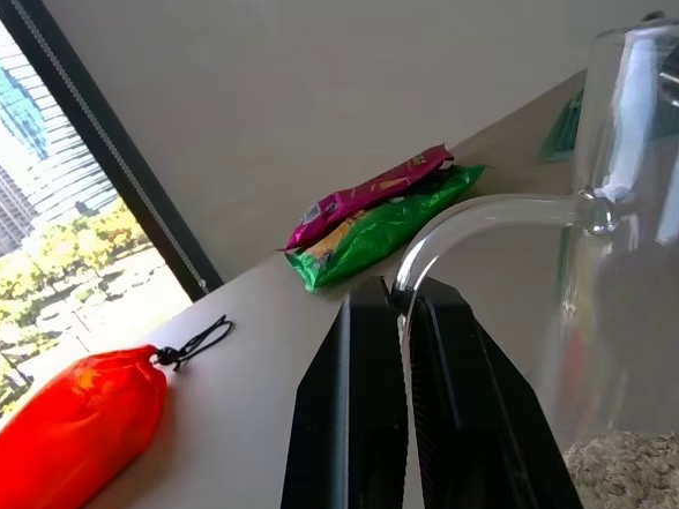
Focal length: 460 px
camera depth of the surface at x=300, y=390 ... 6.9 cm
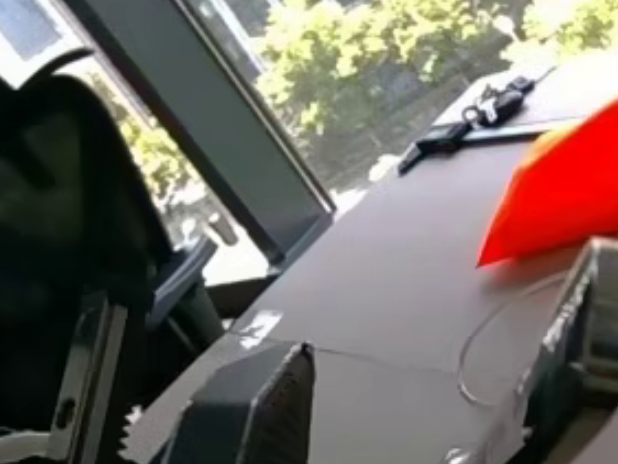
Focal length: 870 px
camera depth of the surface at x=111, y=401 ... 17.9 cm
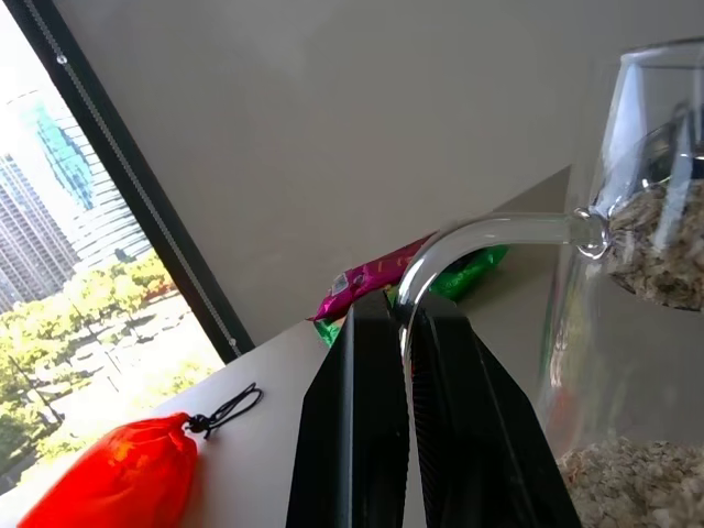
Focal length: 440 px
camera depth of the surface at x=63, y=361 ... 105.8 cm
